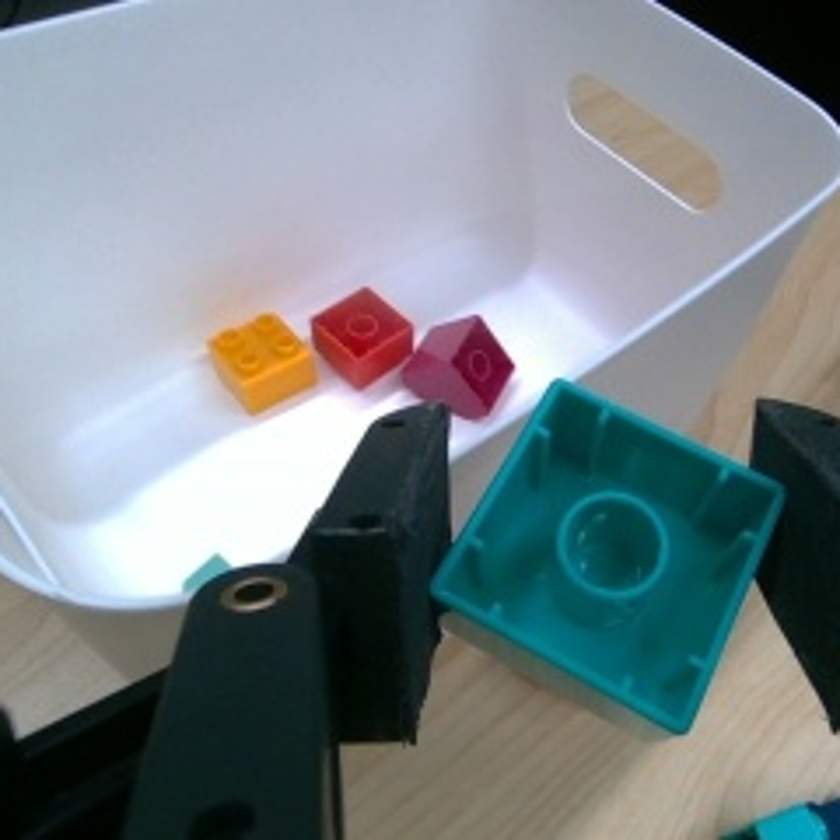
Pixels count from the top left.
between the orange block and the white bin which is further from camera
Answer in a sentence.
Between the orange block and the white bin, the one lying at greater depth is the orange block.
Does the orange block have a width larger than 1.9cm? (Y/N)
Y
